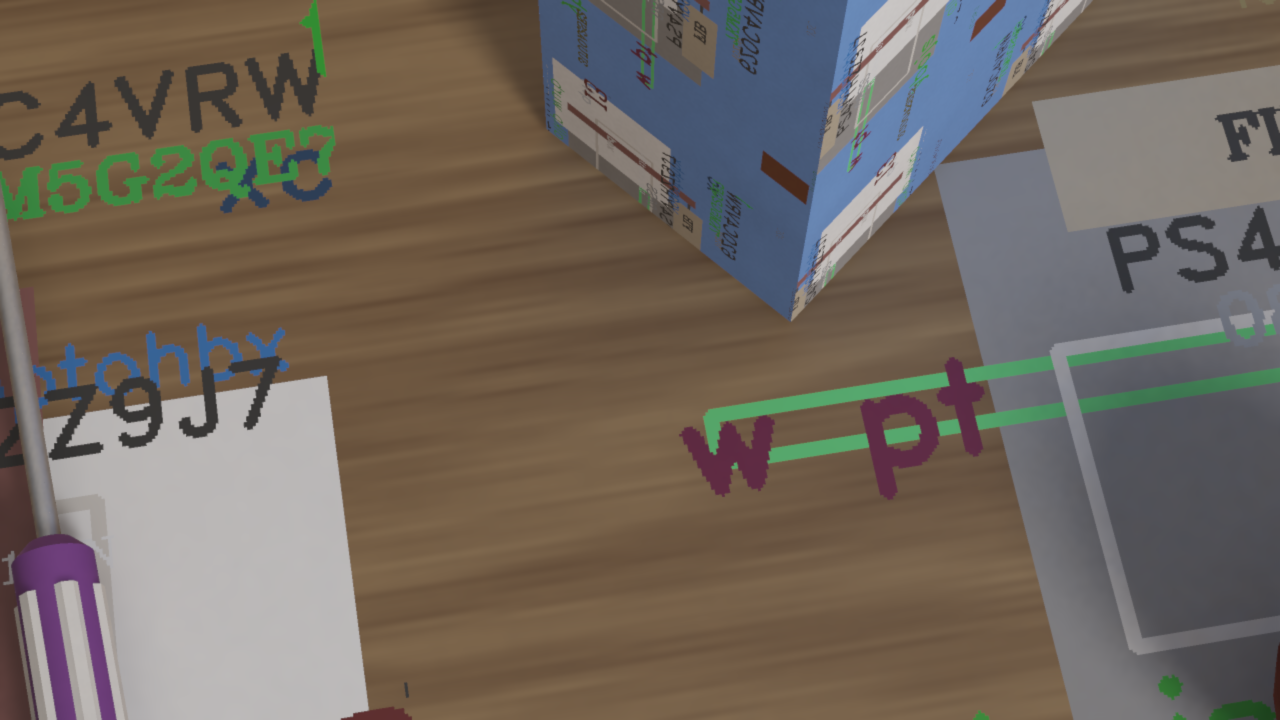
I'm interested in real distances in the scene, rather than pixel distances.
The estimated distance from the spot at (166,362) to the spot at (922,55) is 14.7 centimetres.
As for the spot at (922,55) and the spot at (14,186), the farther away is the spot at (14,186).
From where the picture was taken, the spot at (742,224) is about 38.0 centimetres away.
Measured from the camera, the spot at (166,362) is 39.4 centimetres away.
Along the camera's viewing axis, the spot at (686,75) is 35.2 centimetres out.
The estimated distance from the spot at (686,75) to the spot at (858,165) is 3.3 centimetres.
